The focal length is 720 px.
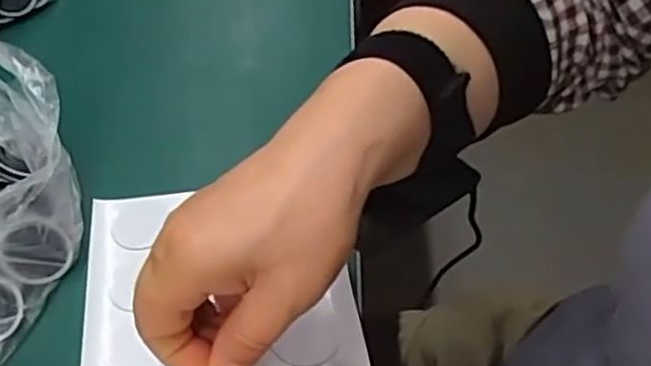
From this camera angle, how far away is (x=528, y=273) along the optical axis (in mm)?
535

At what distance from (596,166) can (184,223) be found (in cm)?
34.6

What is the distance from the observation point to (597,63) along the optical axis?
362mm

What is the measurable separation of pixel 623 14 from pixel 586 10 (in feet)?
0.048

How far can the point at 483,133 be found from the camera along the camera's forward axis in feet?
1.175

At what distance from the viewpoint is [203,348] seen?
0.297 meters

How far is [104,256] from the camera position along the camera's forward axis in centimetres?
38.0

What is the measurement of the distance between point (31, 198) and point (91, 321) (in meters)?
0.071

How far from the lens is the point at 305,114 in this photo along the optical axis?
308 mm

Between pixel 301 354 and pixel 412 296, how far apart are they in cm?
25.8

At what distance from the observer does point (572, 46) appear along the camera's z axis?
34.9cm

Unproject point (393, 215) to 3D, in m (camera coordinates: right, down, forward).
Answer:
(0.030, 0.016, 0.350)

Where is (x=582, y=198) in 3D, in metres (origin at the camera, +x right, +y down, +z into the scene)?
(0.174, 0.012, 0.530)

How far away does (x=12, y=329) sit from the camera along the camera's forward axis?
0.341m

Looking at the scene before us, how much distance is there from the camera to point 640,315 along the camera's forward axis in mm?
296

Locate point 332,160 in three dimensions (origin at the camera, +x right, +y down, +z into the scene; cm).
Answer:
(0.1, -0.8, 28.7)

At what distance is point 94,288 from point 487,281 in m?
0.292
